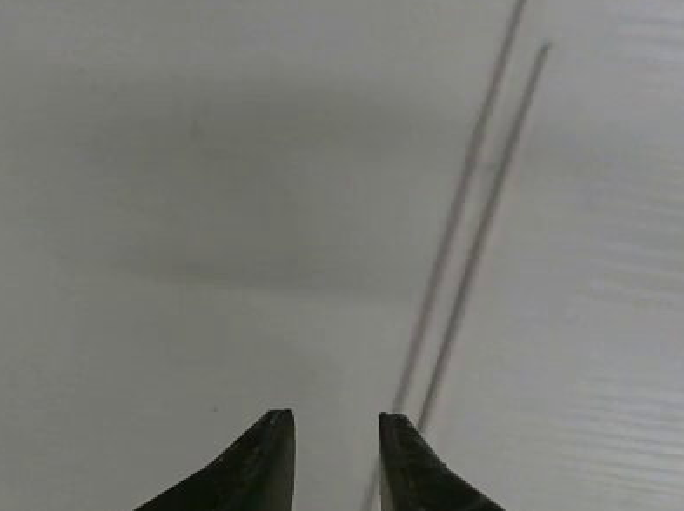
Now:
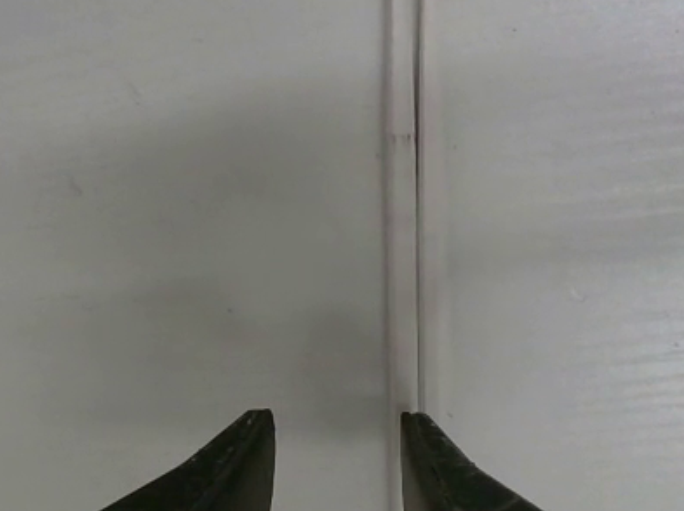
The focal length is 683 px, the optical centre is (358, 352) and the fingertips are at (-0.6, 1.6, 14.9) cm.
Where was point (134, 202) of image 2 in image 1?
[242, 158]
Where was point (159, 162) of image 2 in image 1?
[274, 131]
